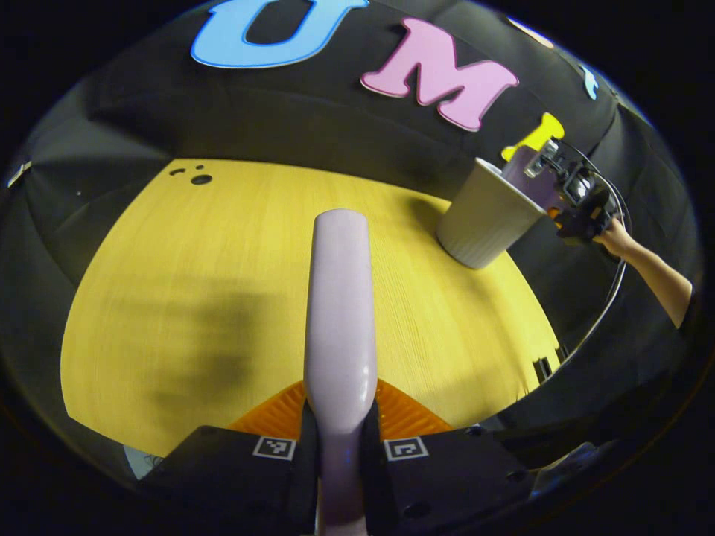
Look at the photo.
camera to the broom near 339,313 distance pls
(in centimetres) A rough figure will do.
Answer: 12 centimetres
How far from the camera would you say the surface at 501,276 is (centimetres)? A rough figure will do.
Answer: 61 centimetres
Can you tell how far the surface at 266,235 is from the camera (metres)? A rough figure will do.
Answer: 0.41 metres
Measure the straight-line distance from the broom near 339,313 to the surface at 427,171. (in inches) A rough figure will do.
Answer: 28 inches
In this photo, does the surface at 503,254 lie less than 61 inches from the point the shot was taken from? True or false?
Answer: true
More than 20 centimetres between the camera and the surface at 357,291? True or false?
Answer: false
